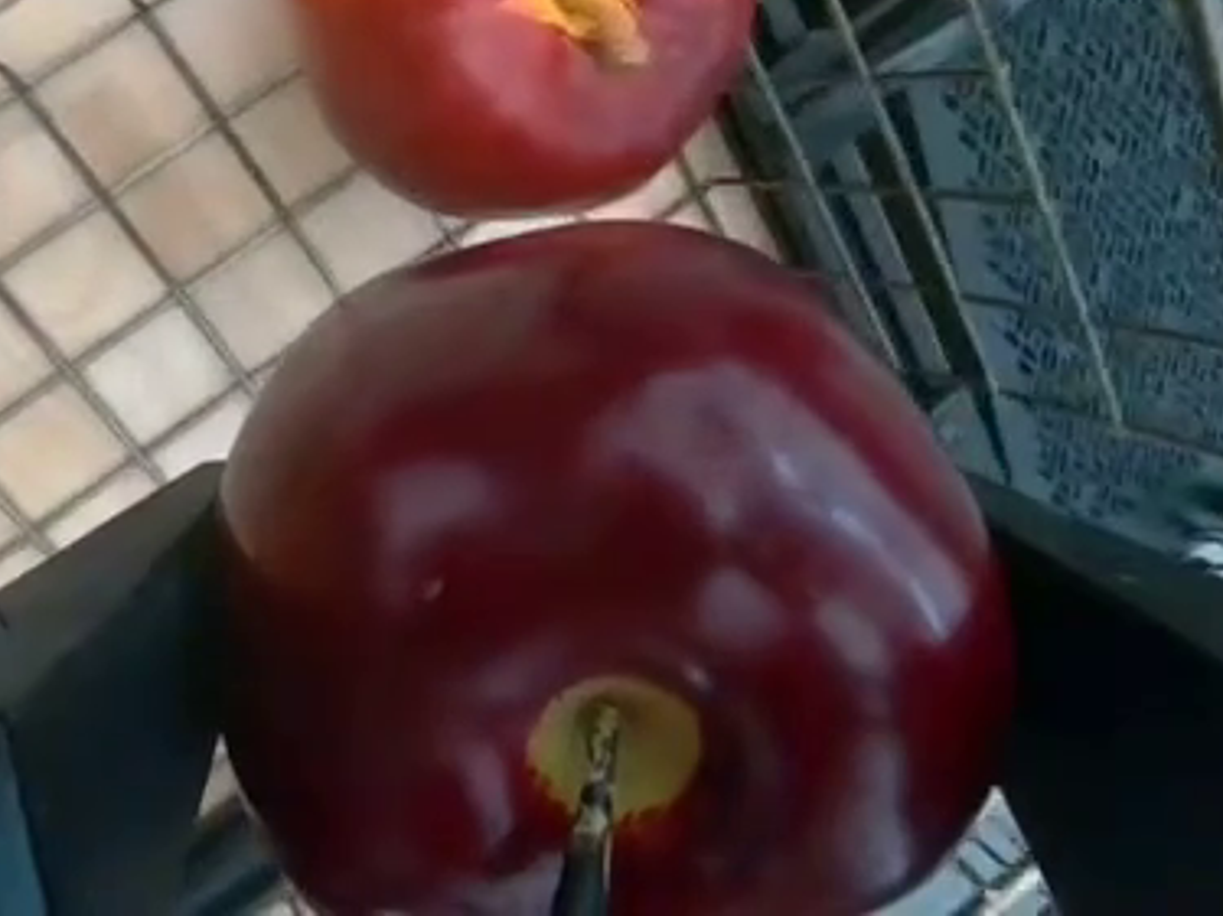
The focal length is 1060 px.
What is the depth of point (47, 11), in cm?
20.3
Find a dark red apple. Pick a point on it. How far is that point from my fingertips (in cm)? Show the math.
Where the fingertips would meet: pixel (602, 516), depth: about 10.9 cm
Dark red apple: pixel (595, 493), depth: about 7.1 cm
Forward = object depth - fingertip depth = 7.1 - 10.9 = -3.8 cm
Right of the fingertips: about -0.4 cm
Down from the fingertips: about -0.8 cm
Distance = sqrt(forward^2 + right^2 + down^2) = sqrt((-3.8)^2 + (-0.4)^2 + (-0.8)^2) = 3.9 cm
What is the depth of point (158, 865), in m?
0.08
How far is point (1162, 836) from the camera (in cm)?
7.0
